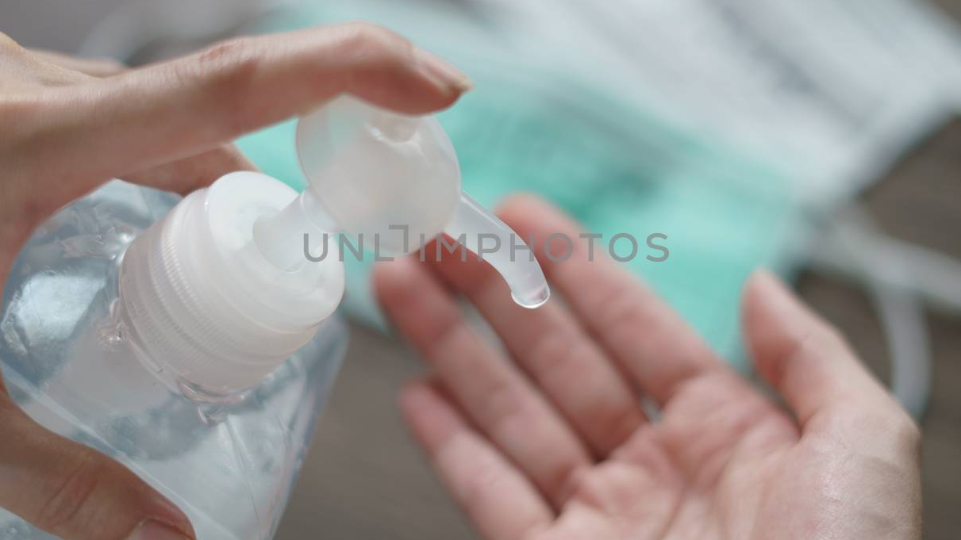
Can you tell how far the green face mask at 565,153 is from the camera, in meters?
0.441 m
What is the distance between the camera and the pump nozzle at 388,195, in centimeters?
22.7 cm
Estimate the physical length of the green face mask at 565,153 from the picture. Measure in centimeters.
17.3 cm
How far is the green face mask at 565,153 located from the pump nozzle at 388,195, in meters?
0.218 m
